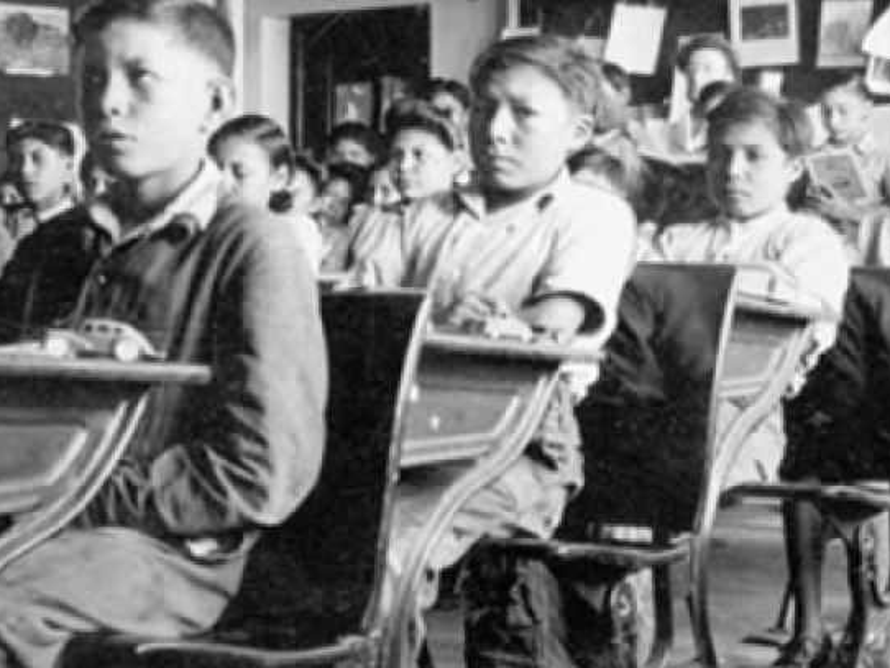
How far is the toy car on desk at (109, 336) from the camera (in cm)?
150.0
